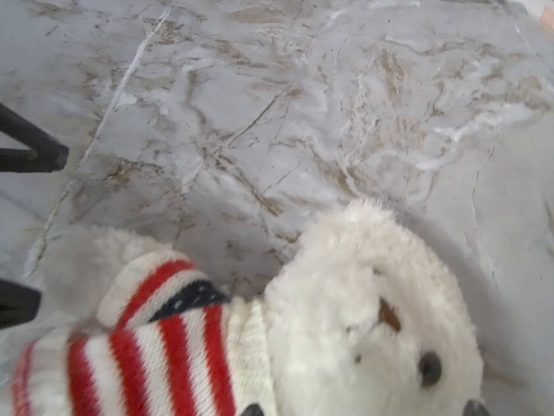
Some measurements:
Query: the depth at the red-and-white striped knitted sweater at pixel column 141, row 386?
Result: 16.3cm
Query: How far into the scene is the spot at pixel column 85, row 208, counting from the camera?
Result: 33.2cm
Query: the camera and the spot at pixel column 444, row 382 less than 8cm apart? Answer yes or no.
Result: No
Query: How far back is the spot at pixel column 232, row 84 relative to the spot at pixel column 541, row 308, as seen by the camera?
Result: 14.8cm
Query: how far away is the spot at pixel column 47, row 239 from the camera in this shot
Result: 32.2cm
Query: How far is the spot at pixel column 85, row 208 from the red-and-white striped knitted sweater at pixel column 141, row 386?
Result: 20.2cm
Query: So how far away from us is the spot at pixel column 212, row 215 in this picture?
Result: 31.3cm
